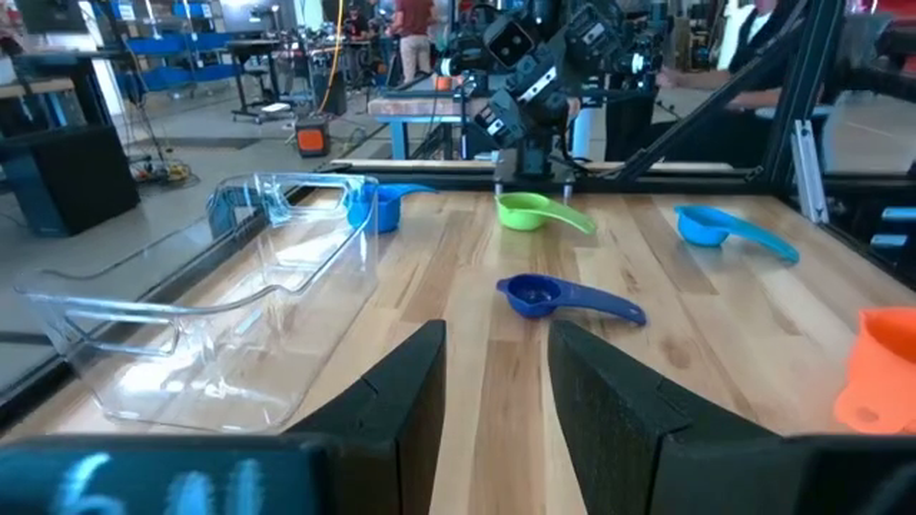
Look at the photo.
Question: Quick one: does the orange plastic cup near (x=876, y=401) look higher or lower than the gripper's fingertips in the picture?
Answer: In the picture, the orange plastic cup near (x=876, y=401) appears lower than the gripper's fingertips.

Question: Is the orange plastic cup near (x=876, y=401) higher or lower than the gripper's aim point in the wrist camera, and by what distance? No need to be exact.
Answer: Go 11cm down.

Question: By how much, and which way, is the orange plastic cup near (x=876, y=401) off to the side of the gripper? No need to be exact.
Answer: Estimate: 22cm to the right.

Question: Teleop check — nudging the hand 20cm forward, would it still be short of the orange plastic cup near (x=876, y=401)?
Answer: No

